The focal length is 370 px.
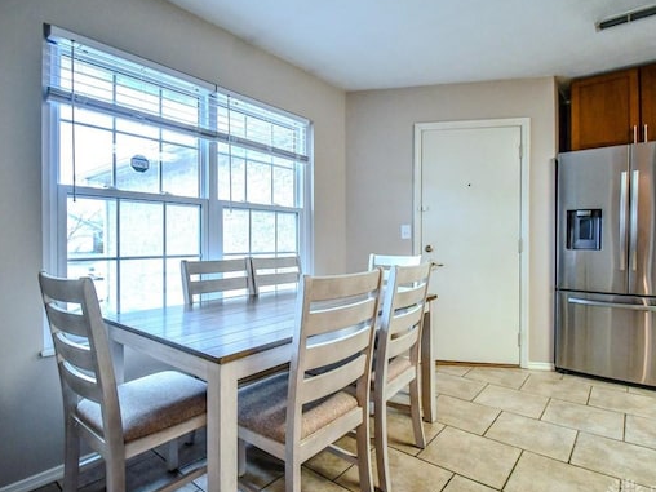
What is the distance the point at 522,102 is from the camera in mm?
2966

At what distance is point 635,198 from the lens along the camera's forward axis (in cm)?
255

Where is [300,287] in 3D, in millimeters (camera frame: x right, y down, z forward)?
(-81, 121, 1097)

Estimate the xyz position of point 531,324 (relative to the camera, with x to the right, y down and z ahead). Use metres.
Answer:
(1.66, 0.64, 3.00)

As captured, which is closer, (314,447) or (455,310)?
(314,447)

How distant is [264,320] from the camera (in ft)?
4.96

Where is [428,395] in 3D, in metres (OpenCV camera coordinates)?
(0.58, 0.86, 2.15)

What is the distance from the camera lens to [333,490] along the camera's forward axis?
5.24ft

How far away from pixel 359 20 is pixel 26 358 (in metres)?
2.43

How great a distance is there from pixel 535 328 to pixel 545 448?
52.3 inches

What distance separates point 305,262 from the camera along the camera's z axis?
304 centimetres

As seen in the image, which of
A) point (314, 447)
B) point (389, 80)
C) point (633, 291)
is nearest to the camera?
point (314, 447)

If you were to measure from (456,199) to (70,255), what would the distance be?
8.87 ft

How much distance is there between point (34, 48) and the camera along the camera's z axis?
1.60 metres

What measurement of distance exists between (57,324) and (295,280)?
1.31 m

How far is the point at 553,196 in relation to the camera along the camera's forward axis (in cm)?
294

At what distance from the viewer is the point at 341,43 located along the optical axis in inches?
97.6

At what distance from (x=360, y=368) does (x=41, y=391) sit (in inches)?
55.6

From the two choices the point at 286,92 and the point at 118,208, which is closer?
the point at 118,208

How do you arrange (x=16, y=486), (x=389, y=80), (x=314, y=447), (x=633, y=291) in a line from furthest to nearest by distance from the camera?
(x=389, y=80), (x=633, y=291), (x=16, y=486), (x=314, y=447)

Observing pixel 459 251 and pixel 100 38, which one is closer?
pixel 100 38

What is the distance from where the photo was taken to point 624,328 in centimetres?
264

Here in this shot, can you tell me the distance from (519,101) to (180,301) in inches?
117
